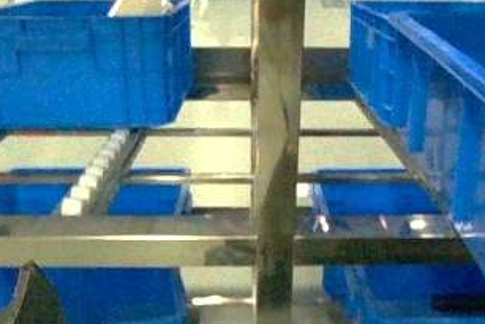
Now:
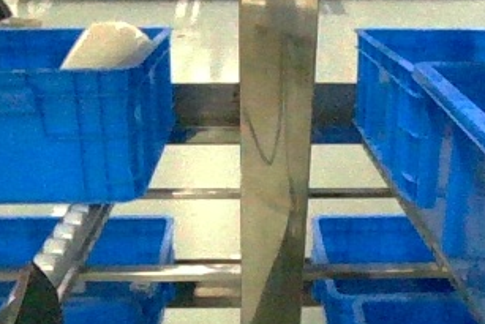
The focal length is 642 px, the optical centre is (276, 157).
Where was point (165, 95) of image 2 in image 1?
[187, 53]
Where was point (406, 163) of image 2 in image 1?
[385, 97]
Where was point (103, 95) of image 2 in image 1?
[143, 37]
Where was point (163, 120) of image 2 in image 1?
[185, 73]
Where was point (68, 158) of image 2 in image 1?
[114, 89]
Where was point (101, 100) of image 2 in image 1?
[142, 40]
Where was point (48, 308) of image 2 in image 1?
on the gripper
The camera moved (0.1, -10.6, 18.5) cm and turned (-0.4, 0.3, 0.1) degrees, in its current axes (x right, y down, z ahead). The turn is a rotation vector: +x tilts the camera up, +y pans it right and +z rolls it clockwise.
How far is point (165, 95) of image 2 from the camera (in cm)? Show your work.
Match in image 1: (187, 53)
Lens distortion: small
Corrected for the turn = (187, 53) rotated by (0.4, -0.3, -0.1) degrees = (183, 48)
Disparity in y = 48 − 95 = -47 px
Pixels from centre = 48 − 157 = -109 px
Depth = (focal length × move down − pixels from centre × move ahead) / disparity = (642 × (-10.6) − (-109) × 18.5) / (-47) = (-6805.2 − (-2016.5)) / (-47) = -4788.7 / (-47) = 101.9 cm
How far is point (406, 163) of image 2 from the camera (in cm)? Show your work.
Match in image 1: (385, 97)
Lens distortion: small
Corrected for the turn = (385, 97) rotated by (0.4, -0.3, -0.1) degrees = (382, 92)
Disparity in y = 92 − 163 = -71 px
Pixels from centre = 92 − 157 = -65 px
Depth = (focal length × move down − pixels from centre × move ahead) / disparity = (642 × (-10.6) − (-65) × 18.5) / (-71) = (-6805.2 − (-1202.5)) / (-71) = -5602.7 / (-71) = 78.9 cm
